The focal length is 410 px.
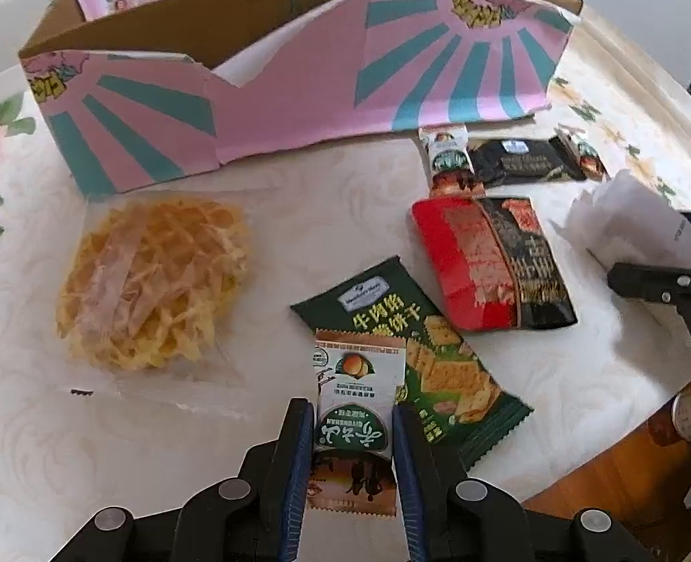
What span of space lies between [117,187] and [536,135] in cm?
26.9

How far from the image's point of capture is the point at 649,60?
280 mm

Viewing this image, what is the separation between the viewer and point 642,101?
307 mm

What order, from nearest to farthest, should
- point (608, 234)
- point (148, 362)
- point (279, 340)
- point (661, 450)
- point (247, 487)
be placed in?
point (247, 487), point (148, 362), point (279, 340), point (608, 234), point (661, 450)

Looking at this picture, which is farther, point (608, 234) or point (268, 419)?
point (608, 234)

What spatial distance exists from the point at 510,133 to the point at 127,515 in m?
0.284

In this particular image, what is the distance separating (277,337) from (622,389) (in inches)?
6.24

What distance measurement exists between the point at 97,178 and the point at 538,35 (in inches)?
10.59

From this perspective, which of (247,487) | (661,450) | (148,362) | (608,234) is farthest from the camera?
(661,450)

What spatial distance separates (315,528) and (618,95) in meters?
0.445

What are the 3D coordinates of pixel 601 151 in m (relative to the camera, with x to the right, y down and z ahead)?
(0.190, -0.100, 0.256)

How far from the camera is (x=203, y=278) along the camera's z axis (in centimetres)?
15.1

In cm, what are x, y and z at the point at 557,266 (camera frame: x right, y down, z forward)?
(10.1, -0.8, 18.0)

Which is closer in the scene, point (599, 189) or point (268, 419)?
point (268, 419)

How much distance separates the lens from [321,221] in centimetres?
19.8

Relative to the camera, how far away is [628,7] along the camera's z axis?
15.98 inches

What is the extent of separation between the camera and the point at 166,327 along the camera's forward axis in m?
0.139

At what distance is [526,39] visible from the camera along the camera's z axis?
0.664 feet

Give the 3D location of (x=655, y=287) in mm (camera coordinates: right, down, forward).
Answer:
(150, 1, 160)

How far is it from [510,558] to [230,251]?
0.144 meters

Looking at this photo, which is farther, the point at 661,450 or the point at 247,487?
the point at 661,450

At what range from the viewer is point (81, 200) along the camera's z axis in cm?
20.1

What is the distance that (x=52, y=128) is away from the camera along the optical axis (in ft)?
0.504
